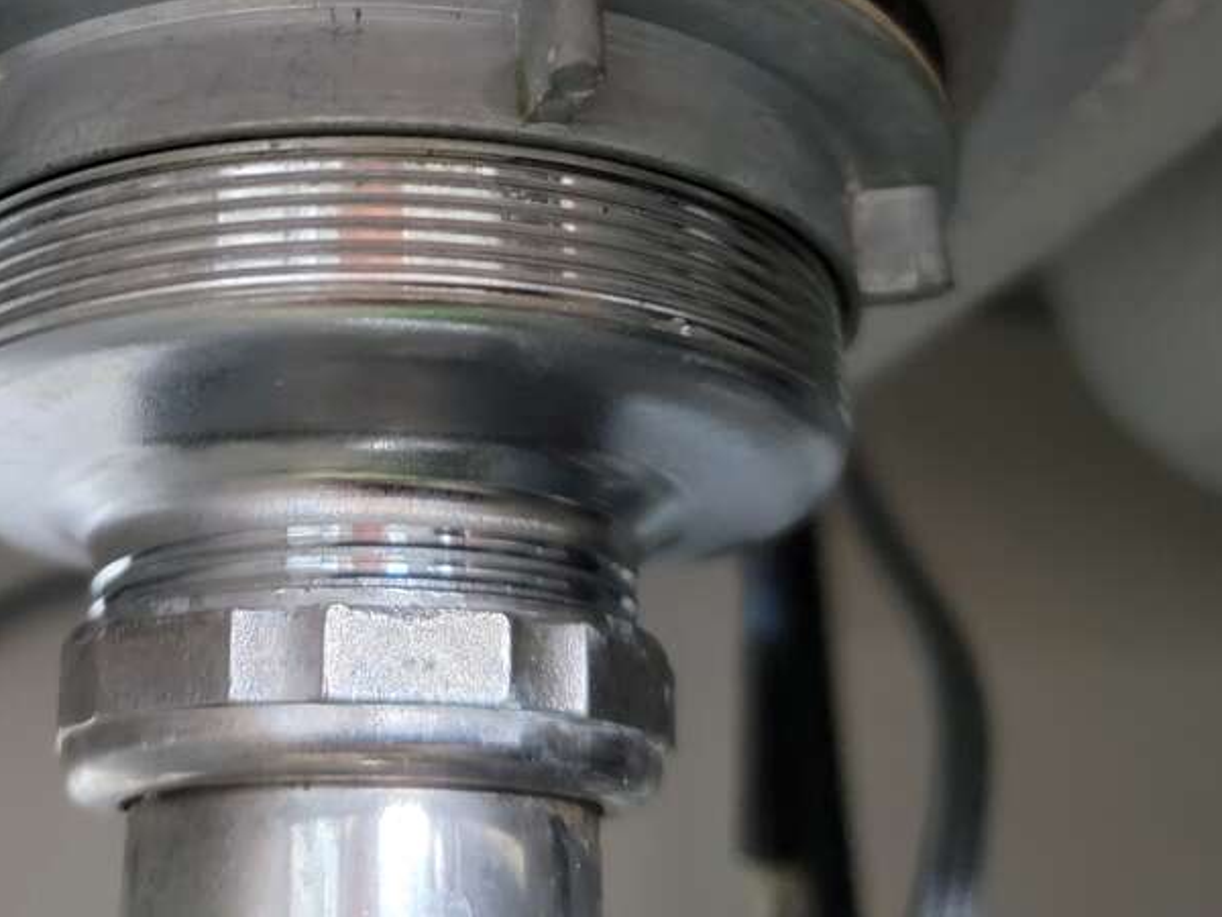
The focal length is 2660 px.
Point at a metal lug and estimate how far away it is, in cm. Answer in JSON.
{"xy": [563, 37], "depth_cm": 23.7}
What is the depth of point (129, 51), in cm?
25.0
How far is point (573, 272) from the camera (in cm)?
24.0
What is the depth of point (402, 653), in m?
0.247
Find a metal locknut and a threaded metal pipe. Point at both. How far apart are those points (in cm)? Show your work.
Metal locknut: at (369, 663), depth ≈ 24.6 cm
Threaded metal pipe: at (371, 247), depth ≈ 23.7 cm
Gap in the image plane ≈ 3.9 cm
Depth gap = 24.6 − 23.7 = 0.9 cm
Straight-line distance = √(gap in the image plane² + depth gap²) = √(3.9² + 0.9²) = 4.0 cm
